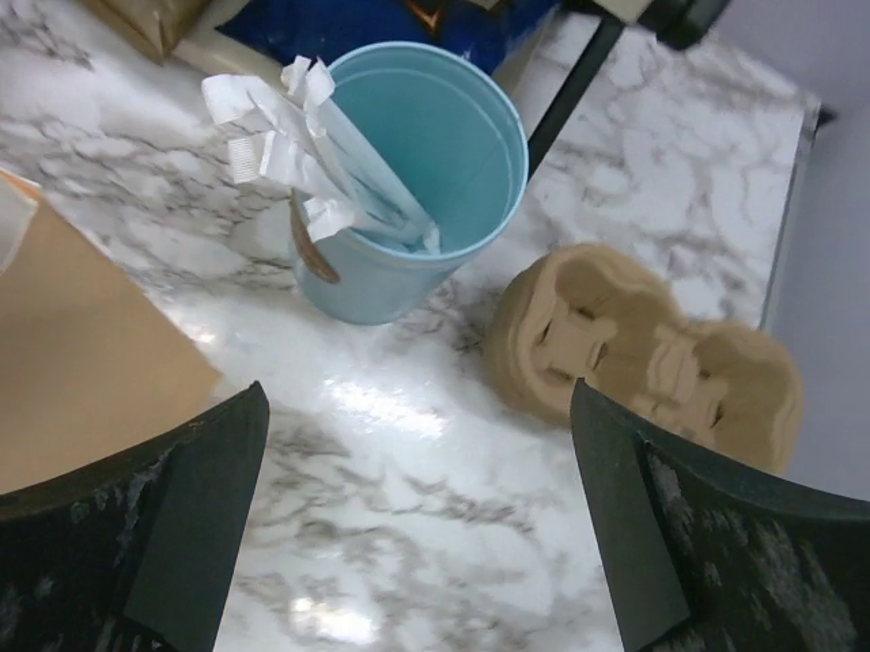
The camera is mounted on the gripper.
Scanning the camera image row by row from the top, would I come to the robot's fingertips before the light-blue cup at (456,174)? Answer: No.
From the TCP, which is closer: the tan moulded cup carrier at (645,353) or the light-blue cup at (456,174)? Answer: It's the light-blue cup that's closer.
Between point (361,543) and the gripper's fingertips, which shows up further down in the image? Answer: Point (361,543) is further down in the image.
